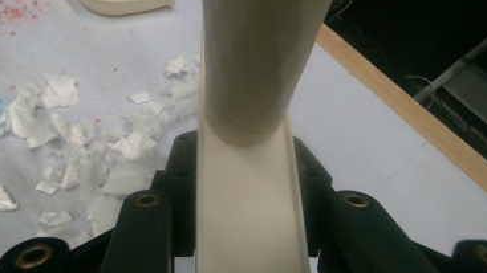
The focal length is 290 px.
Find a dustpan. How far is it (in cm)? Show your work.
Pixel: (112, 1)
Endpoints: (81, 1), (174, 1)
Size in the image = 174 - 81 = 93 px
Real size ~ 10.1 cm
Depth = focal length * real size / size in the image = 290 * 10.1 / 93 = 31.5 cm
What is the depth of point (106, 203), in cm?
19.6
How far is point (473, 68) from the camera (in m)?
1.233
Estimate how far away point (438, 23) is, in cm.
133.4
